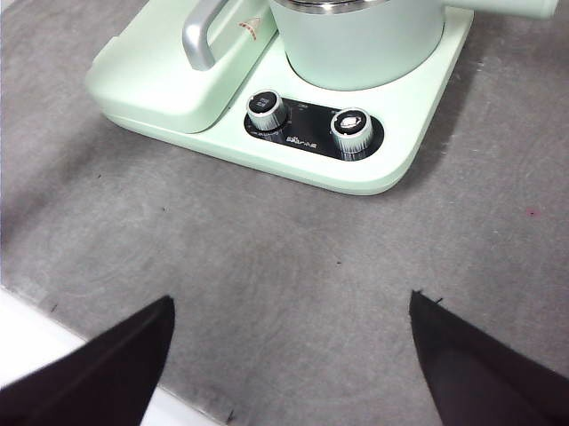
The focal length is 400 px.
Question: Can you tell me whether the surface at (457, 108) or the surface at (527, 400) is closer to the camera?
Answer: the surface at (527, 400)

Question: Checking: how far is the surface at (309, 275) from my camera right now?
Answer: ~13.8 inches

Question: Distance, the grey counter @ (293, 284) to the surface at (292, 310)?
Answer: ~0.9 inches

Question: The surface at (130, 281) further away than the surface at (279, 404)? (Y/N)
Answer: Y

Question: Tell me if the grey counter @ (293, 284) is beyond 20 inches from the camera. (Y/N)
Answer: N

